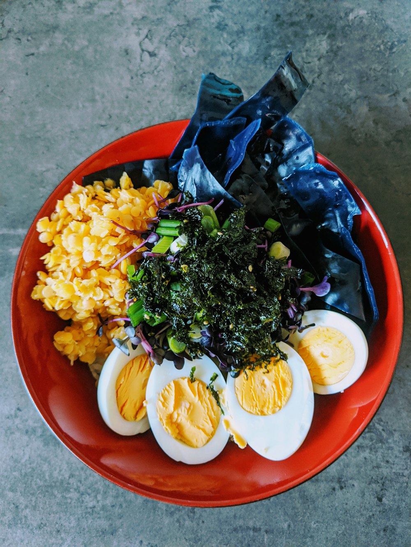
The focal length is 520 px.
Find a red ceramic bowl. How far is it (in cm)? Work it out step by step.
Pixel: (143, 451)
Endpoints: (17, 350), (384, 394)
Size in pixels = sqrt((384 - 17)**2 + (394 - 350)**2) = 370 px
Actual size ~ 19.4 cm
Depth = focal length * actual size / size in pixels = 520 * 19.4 / 370 = 27.3 cm
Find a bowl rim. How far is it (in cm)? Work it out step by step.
Pixel: (175, 499)
Endpoints: (10, 316), (397, 360)
Size in pixels = sqrt((397 - 10)**2 + (360 - 316)**2) = 389 px
Actual size ~ 19.7 cm
Depth = focal length * actual size / size in pixels = 520 * 19.7 / 389 = 26.3 cm
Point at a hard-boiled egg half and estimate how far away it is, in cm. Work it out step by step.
Pixel: (271, 406)
Endpoints: (257, 452), (289, 346)
Size in pixels = sqrt((289 - 257)**2 + (452 - 346)**2) = 111 px
Actual size ~ 5.8 cm
Depth = focal length * actual size / size in pixels = 520 * 5.8 / 111 = 27.2 cm
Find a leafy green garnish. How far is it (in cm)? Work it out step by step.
Pixel: (219, 290)
Endpoints: (147, 257), (278, 328)
Size in pixels = sqrt((278 - 147)**2 + (328 - 257)**2) = 149 px
Actual size ~ 7.4 cm
Depth = focal length * actual size / size in pixels = 520 * 7.4 / 149 = 25.8 cm
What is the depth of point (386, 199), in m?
0.32
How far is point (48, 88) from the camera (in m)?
0.33
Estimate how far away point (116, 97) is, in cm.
33.4
